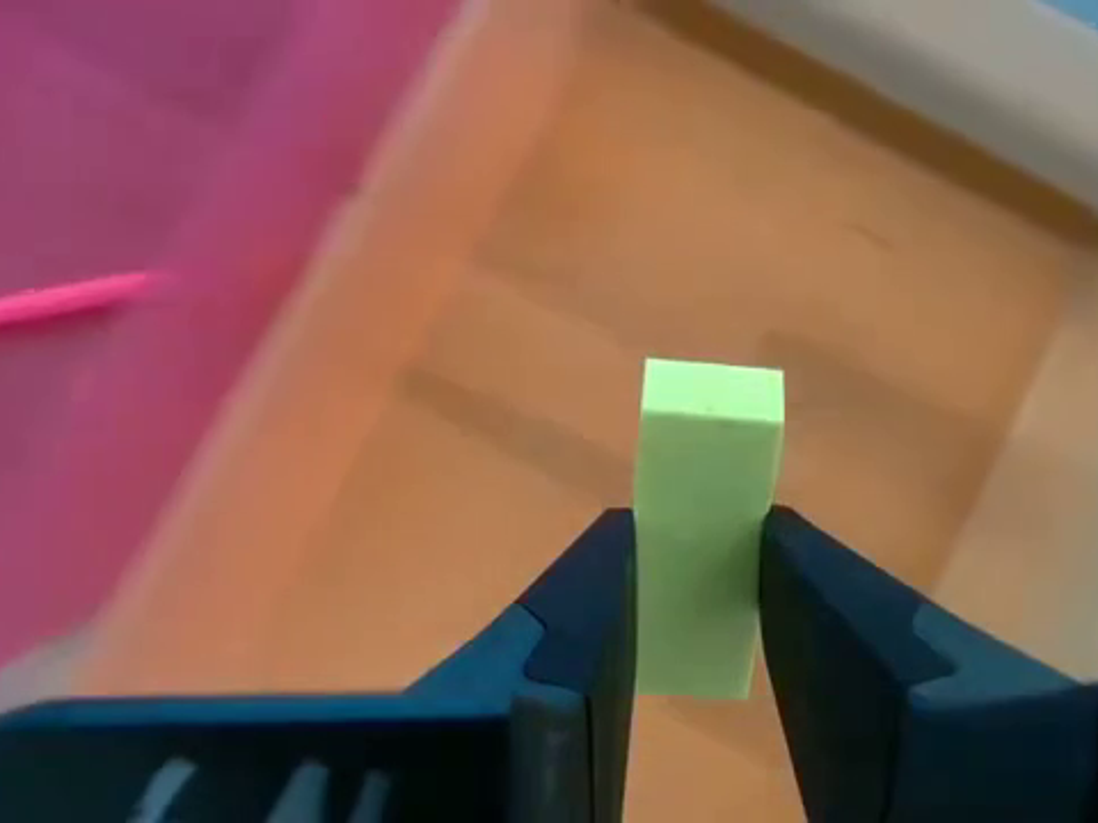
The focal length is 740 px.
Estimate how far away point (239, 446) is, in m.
0.207
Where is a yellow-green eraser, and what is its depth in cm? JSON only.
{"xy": [707, 456], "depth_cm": 9.9}
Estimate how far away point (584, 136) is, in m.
0.219
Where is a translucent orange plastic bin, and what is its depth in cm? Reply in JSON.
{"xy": [948, 216], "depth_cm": 22.5}
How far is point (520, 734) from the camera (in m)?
0.038
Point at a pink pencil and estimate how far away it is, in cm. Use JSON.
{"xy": [37, 305], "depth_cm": 20.5}
